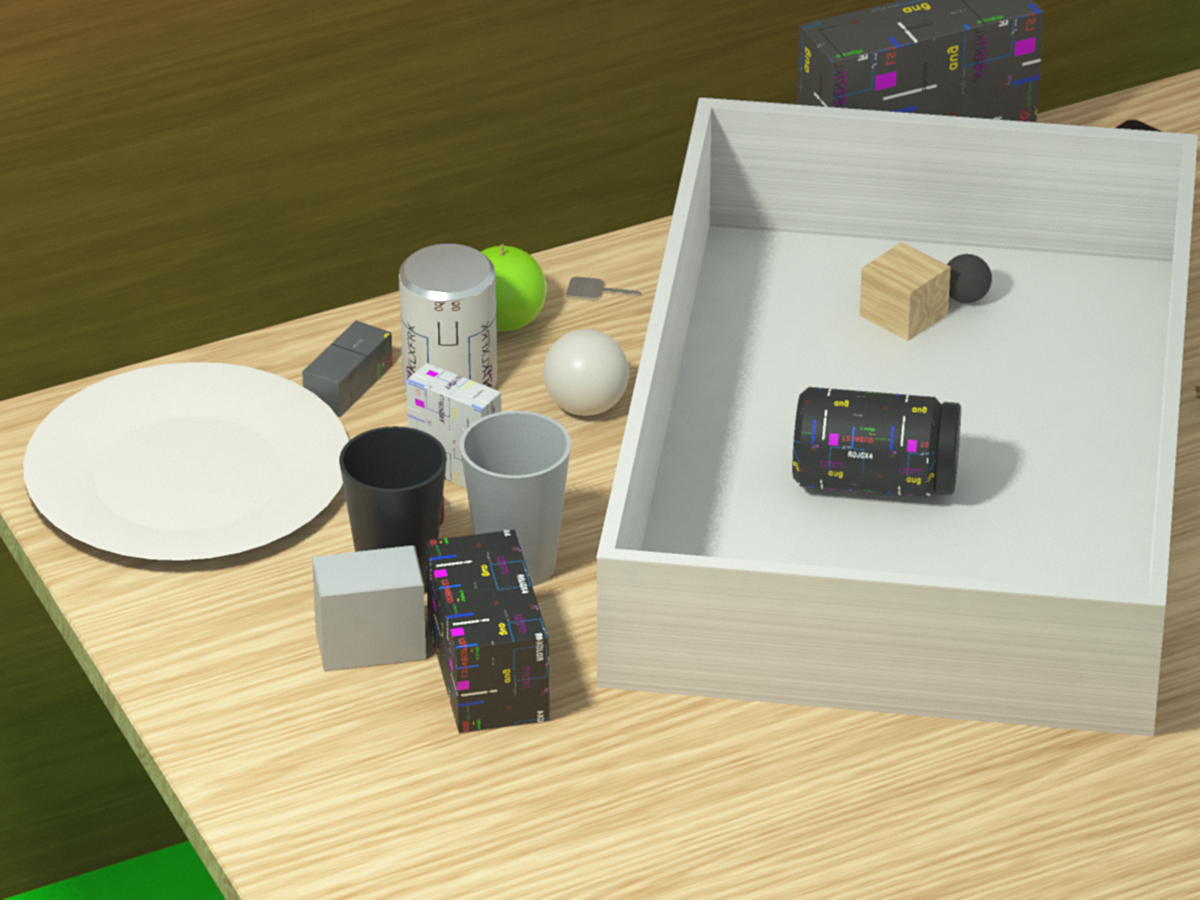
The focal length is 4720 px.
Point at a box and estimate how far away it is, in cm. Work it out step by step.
Position in the image: (349, 366)
Edges: (331, 343), (372, 385)
Size in pixels = sqrt((372 - 331)**2 + (385 - 343)**2) = 59 px
True size ~ 4.6 cm
Distance = focal length * true size / size in pixels = 4720 * 4.6 / 59 = 368.0 cm
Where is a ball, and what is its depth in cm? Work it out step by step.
Position in the image: (969, 278)
Edges: (967, 254), (972, 302)
Size in pixels = sqrt((972 - 967)**2 + (302 - 254)**2) = 48 px
True size ~ 3.8 cm
Distance = focal length * true size / size in pixels = 4720 * 3.8 / 48 = 373.7 cm
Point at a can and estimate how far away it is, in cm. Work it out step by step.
Position in the image: (449, 313)
Edges: (446, 244), (449, 371)
Size in pixels = sqrt((449 - 446)**2 + (371 - 244)**2) = 127 px
True size ~ 9.9 cm
Distance = focal length * true size / size in pixels = 4720 * 9.9 / 127 = 367.9 cm
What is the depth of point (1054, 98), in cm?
442.7
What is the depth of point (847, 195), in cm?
383.0
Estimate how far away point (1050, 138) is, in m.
3.771
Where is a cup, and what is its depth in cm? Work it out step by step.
Position in the image: (518, 482)
Edges: (467, 490), (563, 503)
Size in pixels = sqrt((563 - 467)**2 + (503 - 490)**2) = 97 px
True size ~ 7.1 cm
Distance = focal length * true size / size in pixels = 4720 * 7.1 / 97 = 345.5 cm
